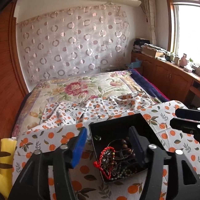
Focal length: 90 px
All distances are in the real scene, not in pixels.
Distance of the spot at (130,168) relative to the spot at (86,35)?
Approx. 198.8 cm
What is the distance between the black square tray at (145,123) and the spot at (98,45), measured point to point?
Approx. 190.7 cm
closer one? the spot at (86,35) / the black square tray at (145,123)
The black square tray at (145,123)
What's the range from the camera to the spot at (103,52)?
Approx. 180.8 cm
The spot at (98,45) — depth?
Approx. 169.1 cm
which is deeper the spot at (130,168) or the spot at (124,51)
The spot at (124,51)
